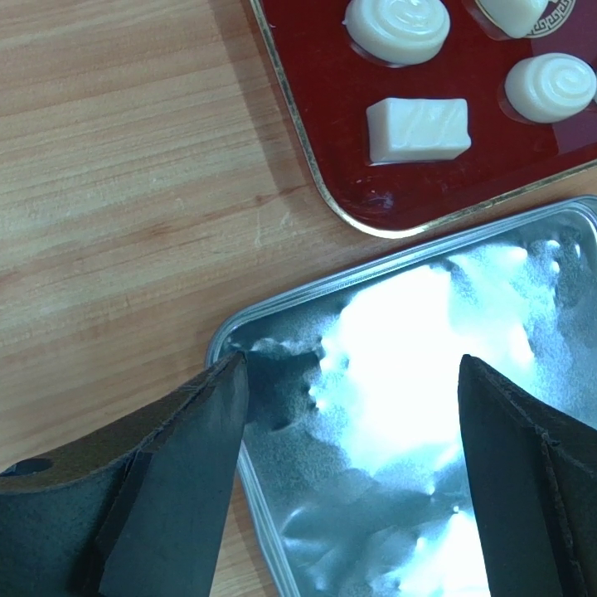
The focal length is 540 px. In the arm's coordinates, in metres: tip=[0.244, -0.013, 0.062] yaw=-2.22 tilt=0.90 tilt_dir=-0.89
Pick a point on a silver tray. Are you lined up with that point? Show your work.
Silver tray: at (515, 293)
Where the gripper would land if lowered straight down: (311, 352)
Error right in the picture ≈ 0.088 m
Error up in the picture ≈ 0.023 m
Picture right, in the arm's axes = (cos(yaw), sin(yaw)) = (cos(-2.22), sin(-2.22)) = (-0.605, -0.797)
Picture up, in the arm's axes = (-sin(yaw), cos(yaw)) = (0.797, -0.605)
Move = error right × picture right + error up × picture up = 0.088 × (-0.605, -0.797) + 0.023 × (0.797, -0.605) = (-0.035, -0.084) m
New position = tip + move = (0.244, -0.013) + (-0.035, -0.084) = (0.209, -0.097) m
Distance to move = √((-0.035)² + (-0.084)²) = 0.091 m
Lined up (within 0.02 m)? 0.091 ≥ 0.02, so no
